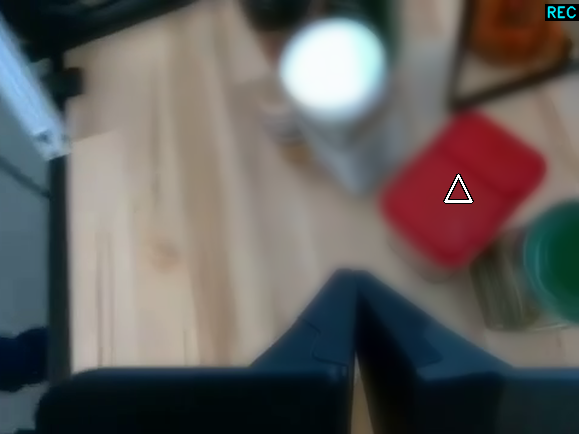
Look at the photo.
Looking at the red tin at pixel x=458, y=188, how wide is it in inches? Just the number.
1.8
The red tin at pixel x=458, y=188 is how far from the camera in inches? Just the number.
6.5
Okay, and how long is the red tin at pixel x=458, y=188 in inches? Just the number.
2.5
